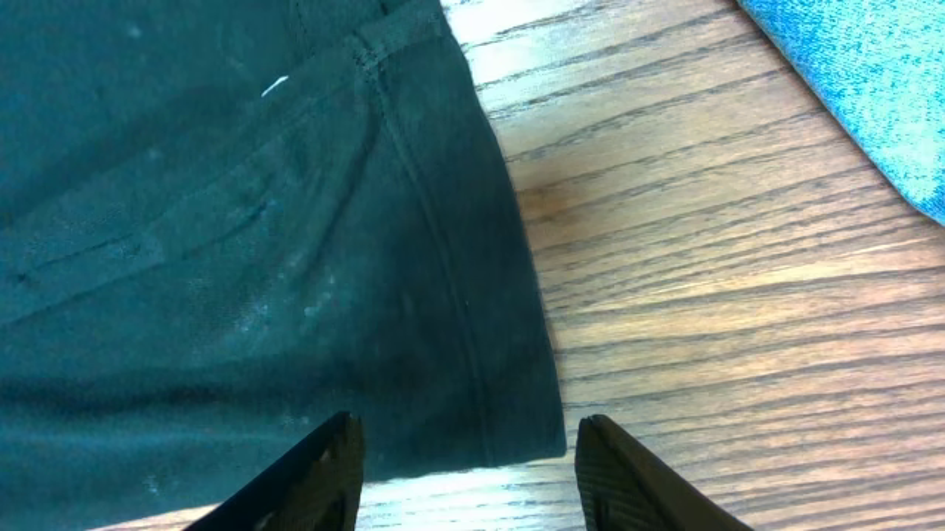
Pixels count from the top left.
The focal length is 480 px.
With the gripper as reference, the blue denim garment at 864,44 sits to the right.
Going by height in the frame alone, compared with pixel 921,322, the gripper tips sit lower.
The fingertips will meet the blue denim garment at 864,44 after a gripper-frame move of 8.9 cm to the right, 7.2 cm up and 4.7 cm forward.
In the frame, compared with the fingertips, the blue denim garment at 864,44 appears higher.
